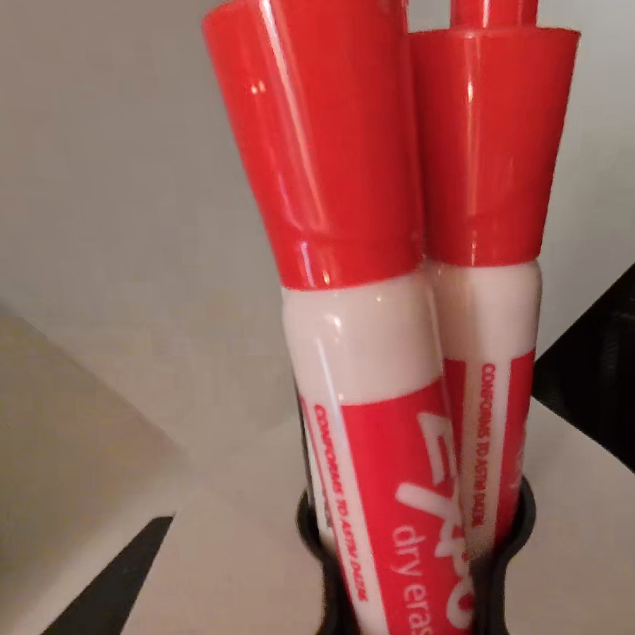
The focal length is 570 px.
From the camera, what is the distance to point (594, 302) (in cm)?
18.9

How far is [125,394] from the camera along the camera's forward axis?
19.5cm

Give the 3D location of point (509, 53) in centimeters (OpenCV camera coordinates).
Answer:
(2.0, -2.5, 6.2)

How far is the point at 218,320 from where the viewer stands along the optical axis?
197 millimetres

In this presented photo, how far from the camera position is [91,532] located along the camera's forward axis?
7.48 inches

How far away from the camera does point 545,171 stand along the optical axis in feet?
0.217

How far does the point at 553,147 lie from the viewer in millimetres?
67

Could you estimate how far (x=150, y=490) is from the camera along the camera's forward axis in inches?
7.50

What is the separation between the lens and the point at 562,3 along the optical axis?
7.93 inches

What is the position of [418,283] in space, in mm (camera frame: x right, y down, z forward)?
(11, -3, 60)

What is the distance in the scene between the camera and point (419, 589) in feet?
0.210
